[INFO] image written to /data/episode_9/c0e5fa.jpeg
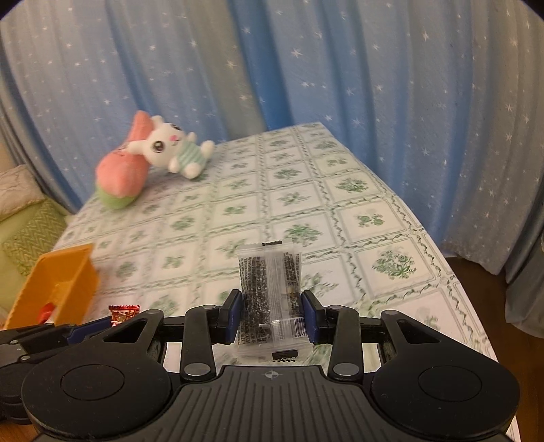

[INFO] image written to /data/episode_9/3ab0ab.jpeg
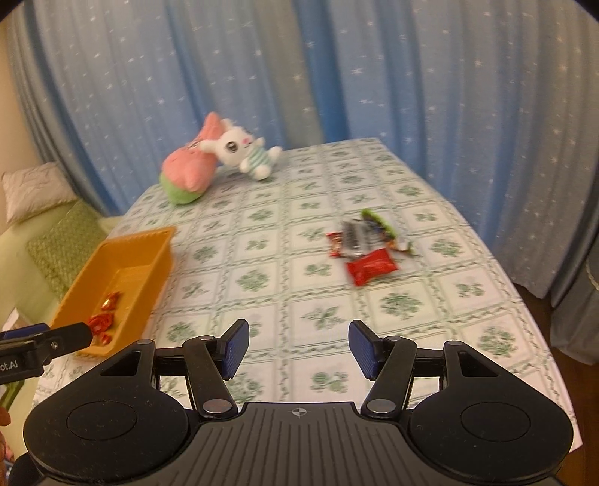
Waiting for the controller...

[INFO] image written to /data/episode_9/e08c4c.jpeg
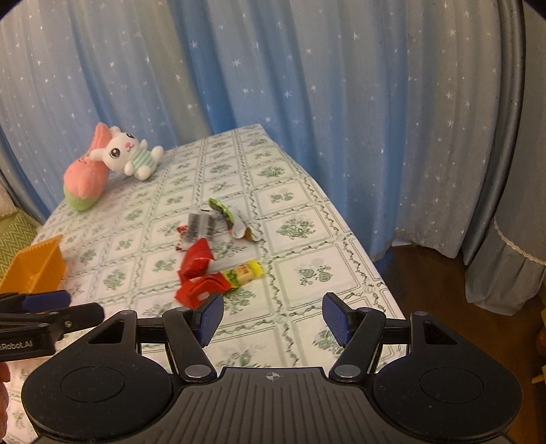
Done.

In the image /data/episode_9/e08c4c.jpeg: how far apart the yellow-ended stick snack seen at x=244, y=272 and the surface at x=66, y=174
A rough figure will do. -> ~629 mm
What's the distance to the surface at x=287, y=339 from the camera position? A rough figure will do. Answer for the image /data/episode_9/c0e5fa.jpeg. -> ~125 mm
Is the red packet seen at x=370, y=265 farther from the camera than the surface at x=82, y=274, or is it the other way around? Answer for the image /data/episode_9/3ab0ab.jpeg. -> The surface at x=82, y=274
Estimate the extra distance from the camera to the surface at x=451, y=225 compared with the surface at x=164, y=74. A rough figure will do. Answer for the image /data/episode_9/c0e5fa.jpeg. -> ~291 mm
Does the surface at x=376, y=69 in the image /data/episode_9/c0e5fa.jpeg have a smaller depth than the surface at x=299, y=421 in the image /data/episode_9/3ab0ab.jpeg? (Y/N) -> N
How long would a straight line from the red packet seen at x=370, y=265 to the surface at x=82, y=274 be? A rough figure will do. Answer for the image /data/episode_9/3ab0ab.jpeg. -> ~524 mm
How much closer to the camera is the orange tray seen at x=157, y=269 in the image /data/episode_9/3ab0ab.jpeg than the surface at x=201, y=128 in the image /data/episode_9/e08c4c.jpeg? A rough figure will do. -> 335 mm
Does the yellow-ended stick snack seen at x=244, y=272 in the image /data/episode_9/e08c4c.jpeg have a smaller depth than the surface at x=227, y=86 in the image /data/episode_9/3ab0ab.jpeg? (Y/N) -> Y
